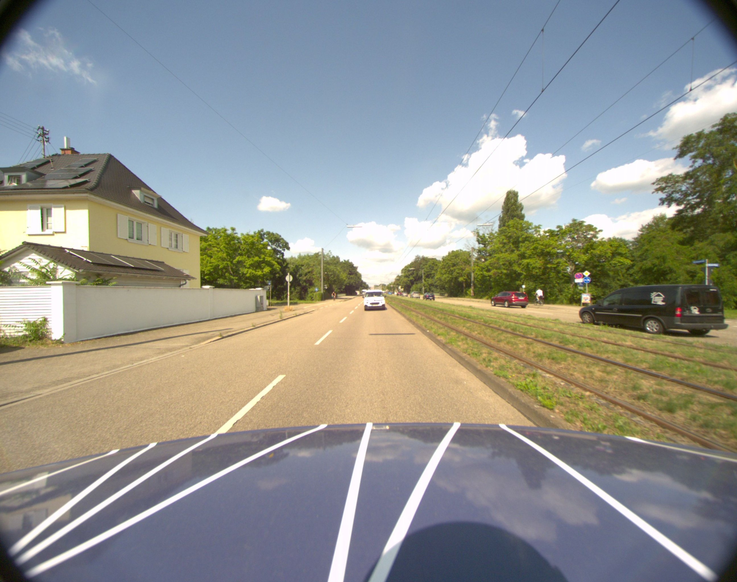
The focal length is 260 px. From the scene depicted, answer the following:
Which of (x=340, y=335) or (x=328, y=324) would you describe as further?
(x=328, y=324)

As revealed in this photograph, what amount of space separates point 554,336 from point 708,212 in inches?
1197

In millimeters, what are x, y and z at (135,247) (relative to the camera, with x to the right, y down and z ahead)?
(-15246, -3025, 16847)

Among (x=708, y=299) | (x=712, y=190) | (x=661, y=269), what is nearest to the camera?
(x=708, y=299)

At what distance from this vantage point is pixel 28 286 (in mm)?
9494

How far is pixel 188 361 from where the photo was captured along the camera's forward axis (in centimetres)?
689

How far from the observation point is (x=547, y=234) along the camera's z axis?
35643 mm

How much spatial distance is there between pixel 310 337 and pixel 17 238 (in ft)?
59.1

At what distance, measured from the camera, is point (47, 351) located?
25.8 ft

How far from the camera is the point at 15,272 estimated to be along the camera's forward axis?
9462 millimetres

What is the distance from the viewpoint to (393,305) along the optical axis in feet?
85.3

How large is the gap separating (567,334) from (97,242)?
22.9 m

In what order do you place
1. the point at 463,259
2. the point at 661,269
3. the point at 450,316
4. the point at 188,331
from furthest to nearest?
the point at 463,259, the point at 661,269, the point at 450,316, the point at 188,331

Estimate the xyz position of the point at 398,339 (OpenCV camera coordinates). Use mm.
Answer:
(972, 1527, 8764)

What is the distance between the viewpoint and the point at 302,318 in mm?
17904

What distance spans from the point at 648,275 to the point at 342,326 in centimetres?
3025

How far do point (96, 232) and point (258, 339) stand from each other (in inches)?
511

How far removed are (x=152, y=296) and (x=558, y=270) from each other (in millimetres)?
34968

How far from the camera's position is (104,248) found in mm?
14888

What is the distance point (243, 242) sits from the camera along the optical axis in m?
34.6

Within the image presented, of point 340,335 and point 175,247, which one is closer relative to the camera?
point 340,335

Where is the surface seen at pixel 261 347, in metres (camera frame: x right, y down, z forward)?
(-3.49, 1.73, 8.30)

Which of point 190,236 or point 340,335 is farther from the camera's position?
point 190,236
